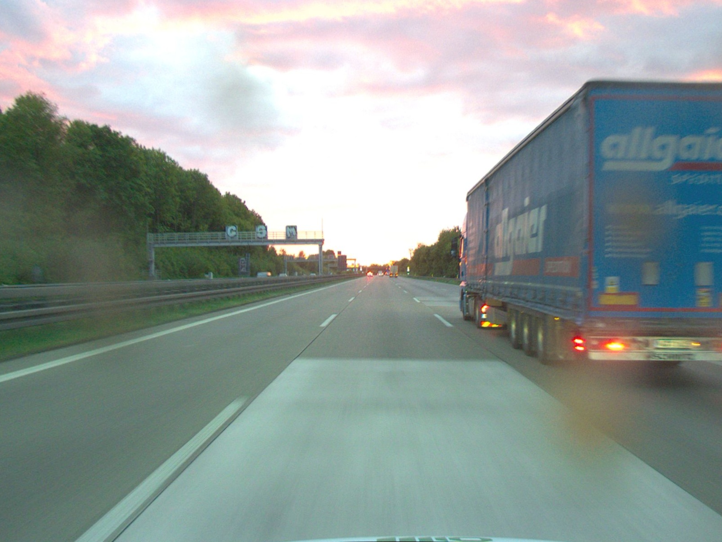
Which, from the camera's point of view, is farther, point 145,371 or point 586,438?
point 145,371

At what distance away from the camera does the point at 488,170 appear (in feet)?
60.9

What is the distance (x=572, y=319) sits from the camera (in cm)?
1089

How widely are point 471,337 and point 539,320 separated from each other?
427 centimetres

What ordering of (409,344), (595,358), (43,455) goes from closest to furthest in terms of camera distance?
(43,455)
(595,358)
(409,344)

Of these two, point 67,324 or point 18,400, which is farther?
point 67,324

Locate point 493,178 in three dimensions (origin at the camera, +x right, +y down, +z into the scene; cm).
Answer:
(331, -219, 1804)

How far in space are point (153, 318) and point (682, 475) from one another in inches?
724

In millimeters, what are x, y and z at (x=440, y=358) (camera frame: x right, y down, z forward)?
(1406, 1477, 12824)

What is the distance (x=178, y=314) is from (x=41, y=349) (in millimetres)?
9722

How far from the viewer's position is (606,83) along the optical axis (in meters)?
8.99

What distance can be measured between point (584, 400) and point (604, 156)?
9.61 feet

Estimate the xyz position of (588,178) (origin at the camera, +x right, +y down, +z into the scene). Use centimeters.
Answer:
(310, -121, 979)

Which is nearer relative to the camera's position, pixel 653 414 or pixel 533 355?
pixel 653 414

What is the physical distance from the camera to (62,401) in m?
8.54

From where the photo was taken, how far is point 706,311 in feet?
28.0

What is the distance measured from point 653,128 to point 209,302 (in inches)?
911

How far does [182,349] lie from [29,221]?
241 ft

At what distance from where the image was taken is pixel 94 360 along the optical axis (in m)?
12.3

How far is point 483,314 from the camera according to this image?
2018 cm

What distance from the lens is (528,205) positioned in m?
13.8

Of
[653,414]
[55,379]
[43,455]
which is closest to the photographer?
[43,455]

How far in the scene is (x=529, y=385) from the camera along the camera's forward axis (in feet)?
32.2
